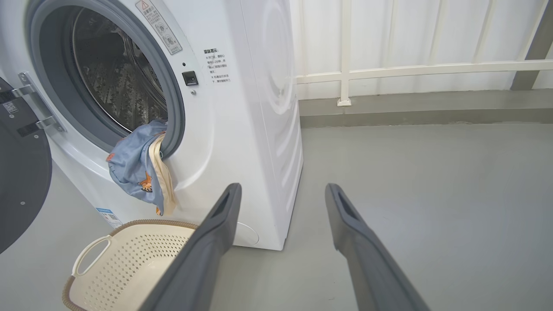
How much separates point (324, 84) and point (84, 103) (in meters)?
0.93

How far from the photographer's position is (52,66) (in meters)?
0.40

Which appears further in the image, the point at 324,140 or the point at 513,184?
the point at 324,140

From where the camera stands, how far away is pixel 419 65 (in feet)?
3.01

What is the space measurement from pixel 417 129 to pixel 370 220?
542 millimetres

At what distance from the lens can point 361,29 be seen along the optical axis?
88.6cm

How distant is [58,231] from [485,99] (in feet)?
5.97

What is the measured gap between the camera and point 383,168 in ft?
2.37

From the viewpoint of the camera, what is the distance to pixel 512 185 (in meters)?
0.57

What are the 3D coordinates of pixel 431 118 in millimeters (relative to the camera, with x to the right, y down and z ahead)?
(657, -156, 884)

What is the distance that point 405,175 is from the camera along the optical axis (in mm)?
681

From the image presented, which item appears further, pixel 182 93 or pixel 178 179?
pixel 178 179

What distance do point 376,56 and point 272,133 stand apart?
2.588 ft

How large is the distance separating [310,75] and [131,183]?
82.3cm

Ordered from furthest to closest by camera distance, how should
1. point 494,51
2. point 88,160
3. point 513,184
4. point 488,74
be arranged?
1. point 488,74
2. point 494,51
3. point 513,184
4. point 88,160

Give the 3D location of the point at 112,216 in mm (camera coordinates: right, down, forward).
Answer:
(-489, 184, 617)

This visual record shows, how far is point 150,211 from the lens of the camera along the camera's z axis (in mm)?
549

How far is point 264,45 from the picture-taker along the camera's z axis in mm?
362

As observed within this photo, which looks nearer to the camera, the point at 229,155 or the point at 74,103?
the point at 229,155

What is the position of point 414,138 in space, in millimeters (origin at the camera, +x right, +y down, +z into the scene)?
(546, -64, 832)

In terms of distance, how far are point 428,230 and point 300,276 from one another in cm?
33.3

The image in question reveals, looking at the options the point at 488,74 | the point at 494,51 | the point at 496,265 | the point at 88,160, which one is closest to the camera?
the point at 496,265

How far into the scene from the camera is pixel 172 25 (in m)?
0.29
